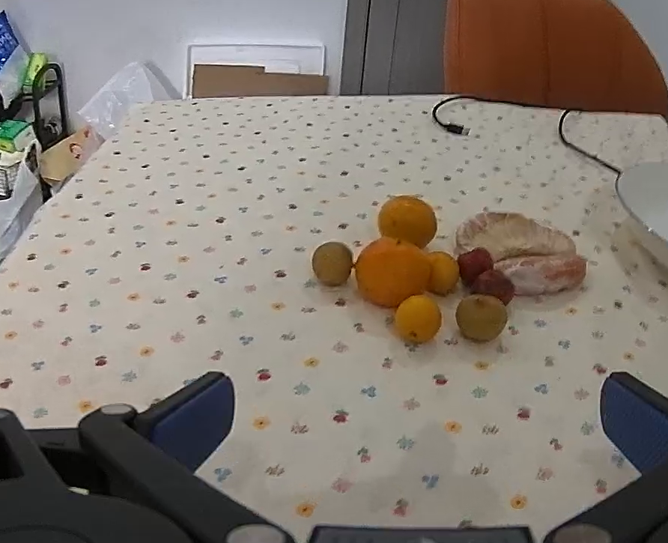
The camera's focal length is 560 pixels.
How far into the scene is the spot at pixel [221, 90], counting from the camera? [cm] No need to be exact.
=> 174
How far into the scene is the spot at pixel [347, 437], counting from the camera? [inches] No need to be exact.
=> 10
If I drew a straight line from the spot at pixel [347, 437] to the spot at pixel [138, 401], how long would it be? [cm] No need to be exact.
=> 10
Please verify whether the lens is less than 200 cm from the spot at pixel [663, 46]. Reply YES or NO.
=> YES
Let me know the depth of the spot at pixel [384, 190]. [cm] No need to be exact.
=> 45
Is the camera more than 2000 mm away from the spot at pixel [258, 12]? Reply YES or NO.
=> NO
